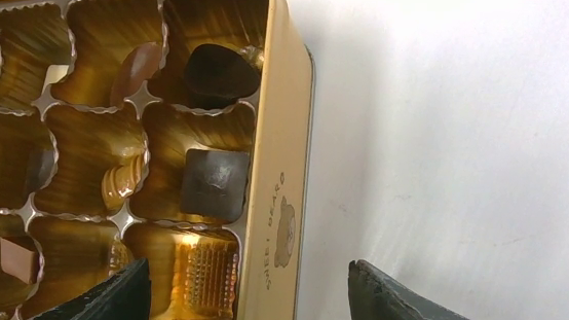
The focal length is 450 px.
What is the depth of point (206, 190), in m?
0.169
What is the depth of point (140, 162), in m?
0.182
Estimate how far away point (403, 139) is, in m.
0.174
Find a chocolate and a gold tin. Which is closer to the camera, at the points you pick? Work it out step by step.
Chocolate: pixel (220, 77), depth ≈ 17.3 cm
Gold tin: pixel (32, 161), depth ≈ 19.5 cm
Compare the depths: 17.3 < 19.5
Closer to the camera: chocolate
